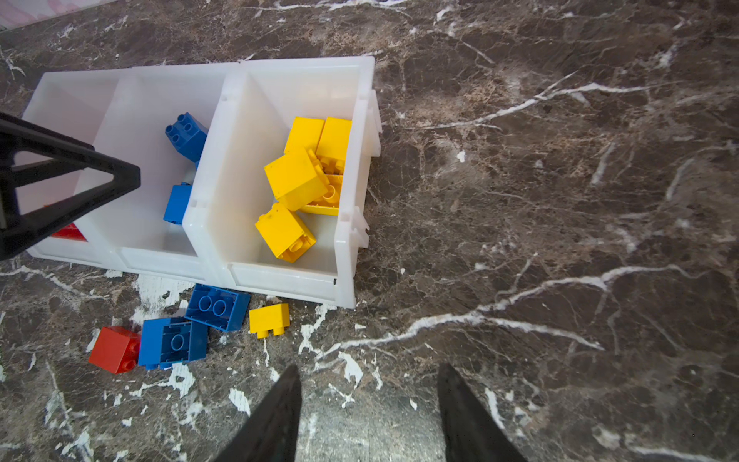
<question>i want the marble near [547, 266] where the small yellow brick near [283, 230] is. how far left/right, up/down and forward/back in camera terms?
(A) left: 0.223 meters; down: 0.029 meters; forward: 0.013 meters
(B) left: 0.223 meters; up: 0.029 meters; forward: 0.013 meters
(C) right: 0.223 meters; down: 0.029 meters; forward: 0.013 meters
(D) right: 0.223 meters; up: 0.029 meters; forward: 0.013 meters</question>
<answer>(B)</answer>
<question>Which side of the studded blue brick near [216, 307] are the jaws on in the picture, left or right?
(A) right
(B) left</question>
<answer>(A)</answer>
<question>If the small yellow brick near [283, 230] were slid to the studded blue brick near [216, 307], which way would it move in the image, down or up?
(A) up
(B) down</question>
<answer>(B)</answer>
